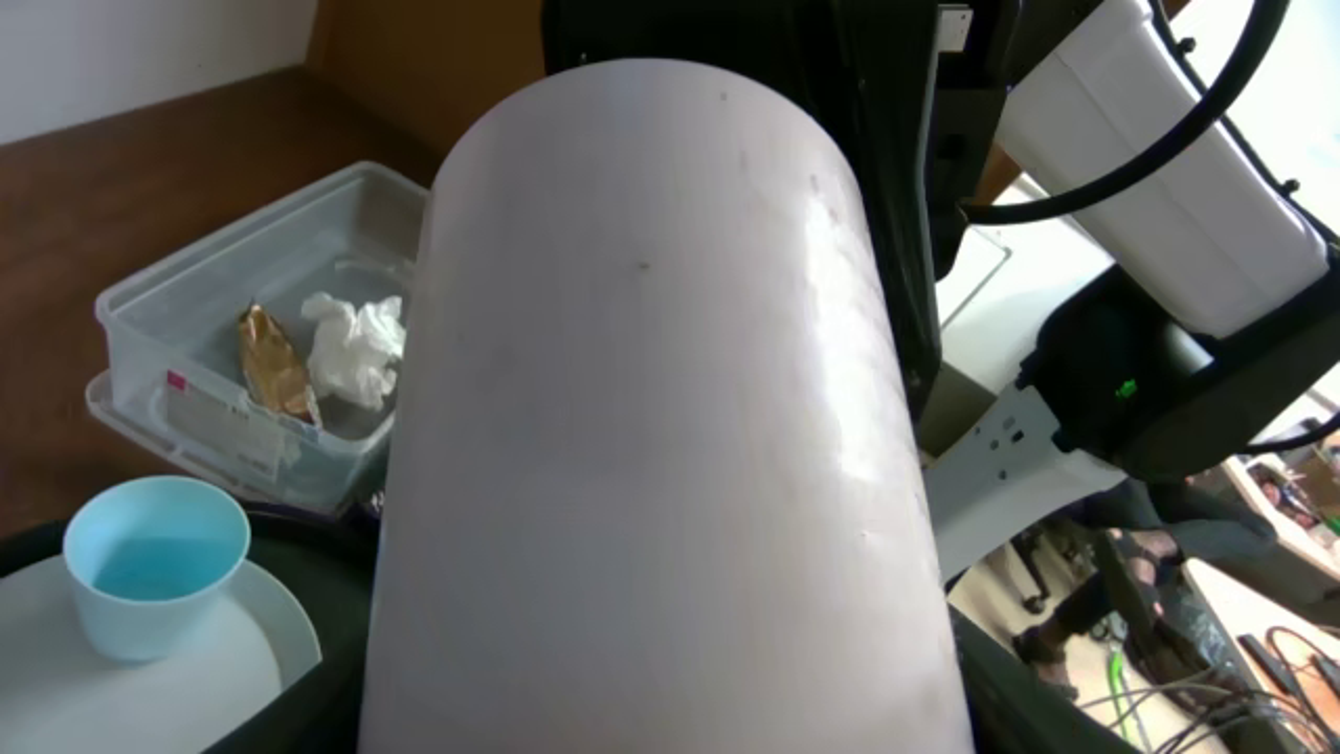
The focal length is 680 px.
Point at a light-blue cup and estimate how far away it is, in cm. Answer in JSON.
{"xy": [153, 564], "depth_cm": 37.7}
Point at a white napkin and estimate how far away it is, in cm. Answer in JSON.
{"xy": [359, 344], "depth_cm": 54.2}
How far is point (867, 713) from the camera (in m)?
0.06
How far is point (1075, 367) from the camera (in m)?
0.36
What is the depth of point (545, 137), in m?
0.09
